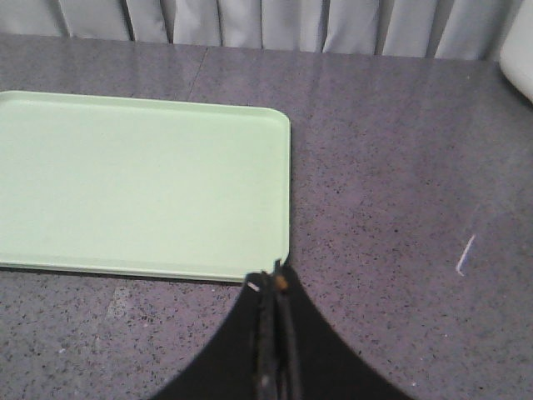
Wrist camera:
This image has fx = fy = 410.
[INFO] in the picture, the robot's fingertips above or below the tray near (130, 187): Below.
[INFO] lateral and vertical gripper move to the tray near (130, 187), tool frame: Left 5 inches; down 3 inches.
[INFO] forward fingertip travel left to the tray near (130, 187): 11 inches.
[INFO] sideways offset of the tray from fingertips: Left 5 inches.
